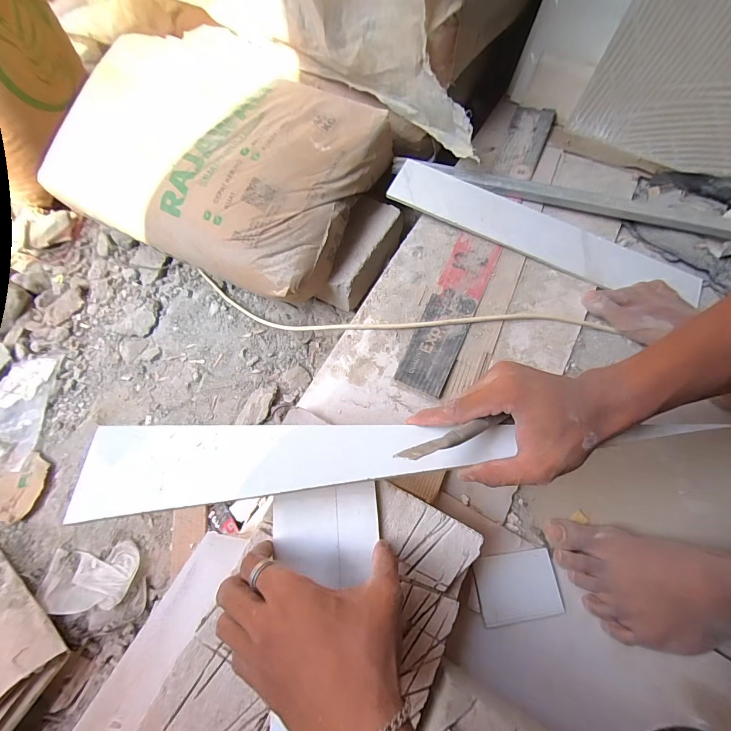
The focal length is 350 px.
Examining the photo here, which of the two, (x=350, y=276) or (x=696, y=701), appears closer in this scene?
(x=696, y=701)

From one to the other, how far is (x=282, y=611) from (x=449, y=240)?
0.530 meters

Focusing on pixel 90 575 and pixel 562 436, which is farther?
pixel 90 575

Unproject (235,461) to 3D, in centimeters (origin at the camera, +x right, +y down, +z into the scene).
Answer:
(-11.1, 8.2, 29.9)

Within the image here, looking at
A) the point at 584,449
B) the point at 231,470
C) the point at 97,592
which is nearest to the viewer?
the point at 584,449

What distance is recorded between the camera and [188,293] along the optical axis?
0.694m

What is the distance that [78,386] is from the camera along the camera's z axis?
2.131ft

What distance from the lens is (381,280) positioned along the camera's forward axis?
53.9 centimetres

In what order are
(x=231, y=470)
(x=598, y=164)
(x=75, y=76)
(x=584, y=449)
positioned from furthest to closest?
1. (x=75, y=76)
2. (x=598, y=164)
3. (x=231, y=470)
4. (x=584, y=449)

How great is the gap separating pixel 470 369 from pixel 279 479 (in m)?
0.297

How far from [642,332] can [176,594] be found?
2.161 ft

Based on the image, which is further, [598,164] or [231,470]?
[598,164]

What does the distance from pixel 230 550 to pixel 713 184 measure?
0.919 metres

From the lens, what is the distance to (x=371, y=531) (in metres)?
0.324

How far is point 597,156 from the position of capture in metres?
0.635

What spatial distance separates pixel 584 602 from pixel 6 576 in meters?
0.744

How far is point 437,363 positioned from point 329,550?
0.265 metres

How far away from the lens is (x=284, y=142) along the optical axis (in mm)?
524

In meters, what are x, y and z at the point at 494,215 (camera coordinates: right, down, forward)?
(0.208, -0.241, 0.561)

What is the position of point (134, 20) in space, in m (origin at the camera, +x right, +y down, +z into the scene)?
(-0.607, -0.908, 0.918)

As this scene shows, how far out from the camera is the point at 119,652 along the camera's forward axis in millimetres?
465

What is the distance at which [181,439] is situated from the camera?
30.7cm

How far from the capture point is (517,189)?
0.578 metres
